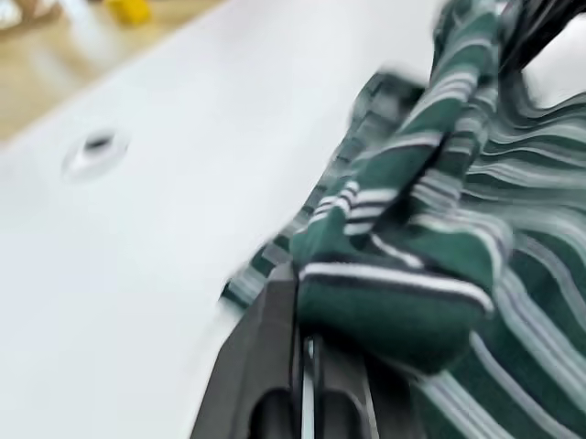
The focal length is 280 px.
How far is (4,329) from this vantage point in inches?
6.49

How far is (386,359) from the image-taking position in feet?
0.19

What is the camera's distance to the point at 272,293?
7.0cm

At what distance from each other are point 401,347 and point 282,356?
0.03 metres

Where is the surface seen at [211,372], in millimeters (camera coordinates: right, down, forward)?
(-18, 28, 57)

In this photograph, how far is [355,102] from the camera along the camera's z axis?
23.5 cm

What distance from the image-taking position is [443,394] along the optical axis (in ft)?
0.40

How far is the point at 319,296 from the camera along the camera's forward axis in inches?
2.51

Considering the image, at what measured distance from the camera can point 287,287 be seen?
0.07 metres

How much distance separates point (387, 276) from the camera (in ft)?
0.20

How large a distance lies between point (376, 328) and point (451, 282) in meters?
0.02

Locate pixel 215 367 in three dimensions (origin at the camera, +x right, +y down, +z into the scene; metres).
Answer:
(-0.017, 0.027, 0.058)

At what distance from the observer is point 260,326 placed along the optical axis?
0.06 metres

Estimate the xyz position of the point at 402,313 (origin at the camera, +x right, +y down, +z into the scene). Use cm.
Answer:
(2.2, 1.6, 5.7)

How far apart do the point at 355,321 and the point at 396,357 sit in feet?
0.04
